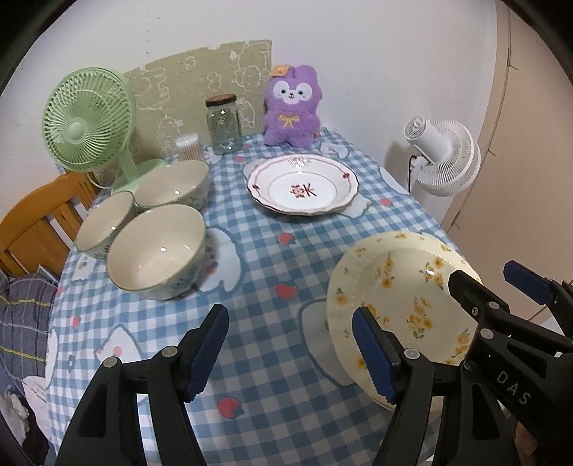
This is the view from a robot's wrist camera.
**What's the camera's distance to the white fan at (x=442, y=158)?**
About 0.536m.

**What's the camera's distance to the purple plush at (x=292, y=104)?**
About 0.421m.

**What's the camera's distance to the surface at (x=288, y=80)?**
About 0.406m.

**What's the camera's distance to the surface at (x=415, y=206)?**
About 0.345m.

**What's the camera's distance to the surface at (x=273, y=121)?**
About 0.451m.

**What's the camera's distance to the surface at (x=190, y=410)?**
About 0.159m.

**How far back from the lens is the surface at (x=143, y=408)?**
Maybe 0.148m.

